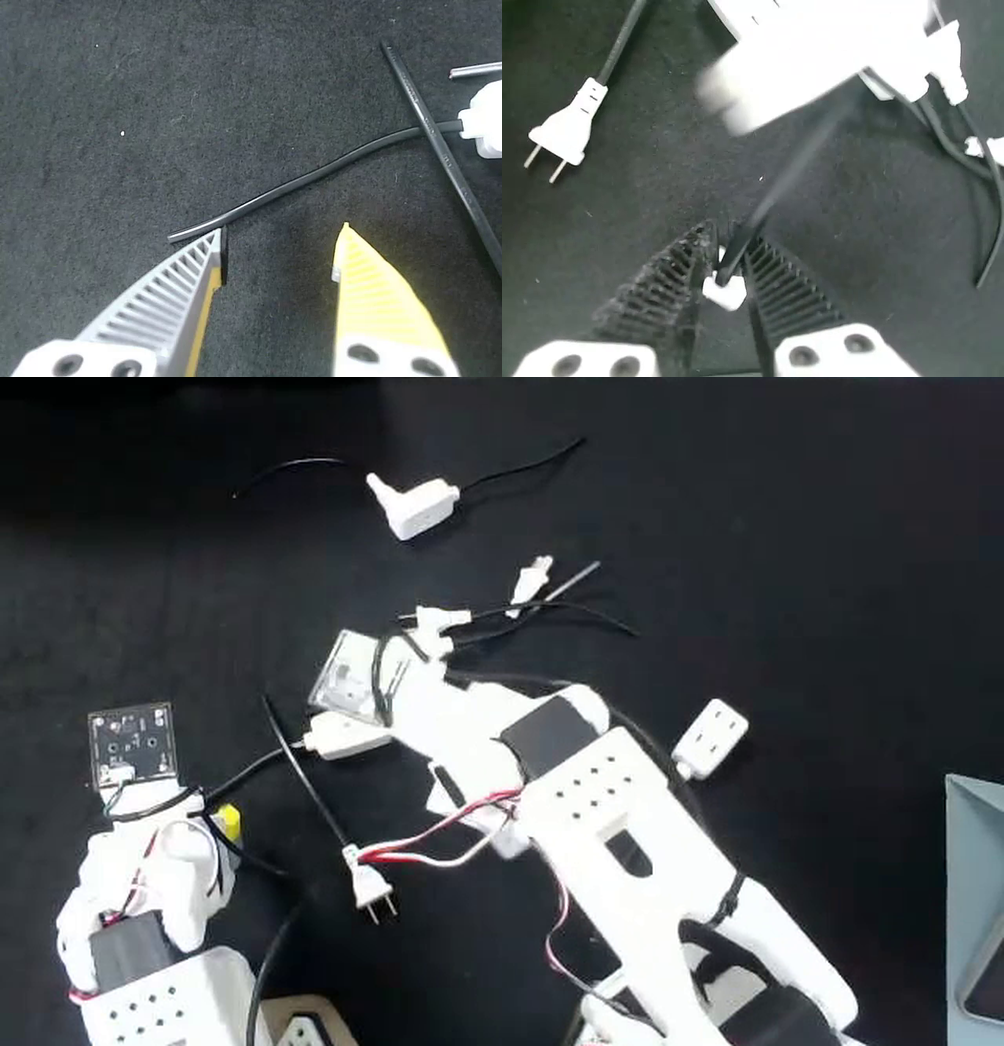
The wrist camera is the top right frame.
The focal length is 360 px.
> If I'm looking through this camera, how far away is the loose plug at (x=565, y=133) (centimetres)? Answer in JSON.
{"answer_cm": 16.6}
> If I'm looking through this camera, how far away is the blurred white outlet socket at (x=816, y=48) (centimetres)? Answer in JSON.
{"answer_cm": 17.0}
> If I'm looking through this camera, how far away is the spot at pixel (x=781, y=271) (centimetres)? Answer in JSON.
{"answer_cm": 10.3}
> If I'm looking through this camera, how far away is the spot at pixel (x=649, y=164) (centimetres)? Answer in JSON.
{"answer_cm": 18.5}
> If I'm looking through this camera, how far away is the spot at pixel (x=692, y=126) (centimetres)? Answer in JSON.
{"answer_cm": 18.5}
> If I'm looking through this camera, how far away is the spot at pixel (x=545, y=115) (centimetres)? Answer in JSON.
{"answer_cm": 17.2}
